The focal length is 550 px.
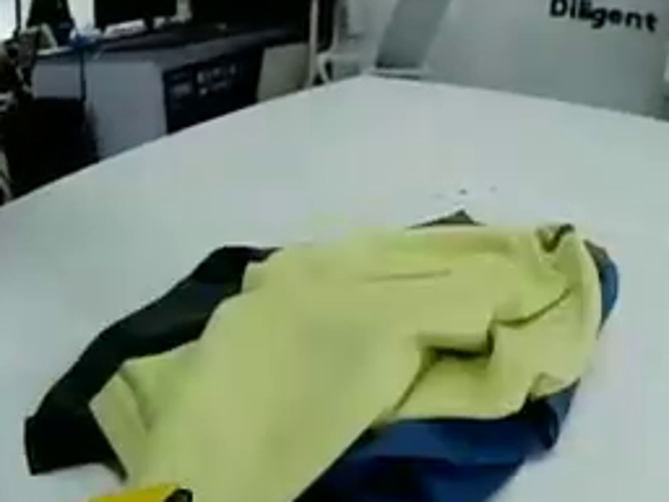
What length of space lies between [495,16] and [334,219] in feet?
7.908

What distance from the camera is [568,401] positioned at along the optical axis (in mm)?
267

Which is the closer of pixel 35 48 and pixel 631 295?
pixel 631 295

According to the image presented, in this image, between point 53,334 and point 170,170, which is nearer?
point 53,334

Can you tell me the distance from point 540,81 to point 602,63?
1.088ft

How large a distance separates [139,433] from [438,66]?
9.111 feet

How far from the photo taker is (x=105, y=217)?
54.4cm

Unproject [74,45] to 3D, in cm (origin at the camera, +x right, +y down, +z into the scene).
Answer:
(-136.2, -99.8, 242.3)

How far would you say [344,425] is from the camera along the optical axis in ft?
0.729

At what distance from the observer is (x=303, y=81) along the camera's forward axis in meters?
2.703

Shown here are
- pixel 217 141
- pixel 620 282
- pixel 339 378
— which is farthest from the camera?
pixel 217 141

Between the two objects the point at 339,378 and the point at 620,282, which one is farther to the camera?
the point at 620,282

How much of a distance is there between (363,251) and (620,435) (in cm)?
21.4

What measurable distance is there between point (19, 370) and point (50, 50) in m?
2.688

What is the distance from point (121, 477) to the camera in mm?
253

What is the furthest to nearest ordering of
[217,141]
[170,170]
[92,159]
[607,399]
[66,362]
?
[92,159], [217,141], [170,170], [66,362], [607,399]

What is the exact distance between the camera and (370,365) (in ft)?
0.789

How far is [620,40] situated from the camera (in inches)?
87.03

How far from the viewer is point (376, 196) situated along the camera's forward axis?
56.1 centimetres

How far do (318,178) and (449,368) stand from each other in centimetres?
37.2

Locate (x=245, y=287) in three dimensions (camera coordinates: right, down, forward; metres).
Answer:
(-0.053, 0.021, 0.326)

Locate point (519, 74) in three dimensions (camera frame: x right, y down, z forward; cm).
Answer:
(89.7, -89.7, 254.7)

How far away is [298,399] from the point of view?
242 mm
